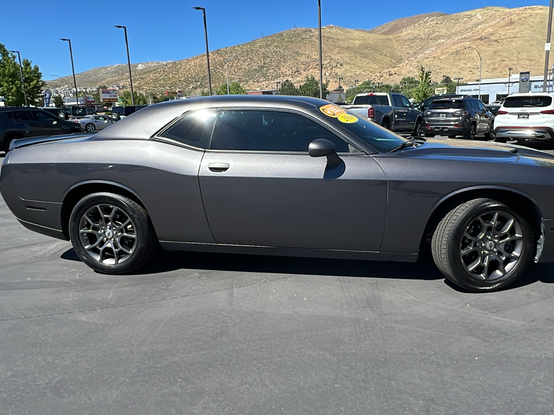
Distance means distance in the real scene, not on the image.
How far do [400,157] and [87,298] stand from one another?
268 cm

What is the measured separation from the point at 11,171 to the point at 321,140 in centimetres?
288

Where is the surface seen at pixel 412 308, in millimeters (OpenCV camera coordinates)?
(979, 727, 3340)

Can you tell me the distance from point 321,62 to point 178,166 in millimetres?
25016

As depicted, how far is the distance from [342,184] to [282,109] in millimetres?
847

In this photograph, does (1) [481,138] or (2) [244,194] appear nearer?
(2) [244,194]

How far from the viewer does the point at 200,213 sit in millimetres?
3854

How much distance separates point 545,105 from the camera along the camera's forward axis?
12.8 meters

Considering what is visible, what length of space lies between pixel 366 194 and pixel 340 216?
26cm

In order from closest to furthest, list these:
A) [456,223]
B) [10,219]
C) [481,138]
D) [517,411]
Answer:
[517,411], [456,223], [10,219], [481,138]

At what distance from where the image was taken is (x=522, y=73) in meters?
27.1

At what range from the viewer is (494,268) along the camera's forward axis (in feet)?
11.7

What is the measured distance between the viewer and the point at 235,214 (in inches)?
148

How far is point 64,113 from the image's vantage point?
63.2 feet

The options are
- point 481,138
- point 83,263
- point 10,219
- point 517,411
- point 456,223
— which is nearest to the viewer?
point 517,411

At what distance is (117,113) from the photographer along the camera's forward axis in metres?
35.9

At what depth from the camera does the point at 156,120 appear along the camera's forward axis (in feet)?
13.5

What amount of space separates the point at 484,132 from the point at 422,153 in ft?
52.9

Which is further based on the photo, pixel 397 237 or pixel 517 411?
pixel 397 237

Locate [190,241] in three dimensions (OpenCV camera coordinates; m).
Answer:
(-0.72, 0.29, 3.99)

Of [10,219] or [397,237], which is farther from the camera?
[10,219]

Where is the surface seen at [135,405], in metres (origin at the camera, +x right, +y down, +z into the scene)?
(-0.71, 1.00, 2.40)

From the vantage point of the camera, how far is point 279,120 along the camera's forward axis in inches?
151
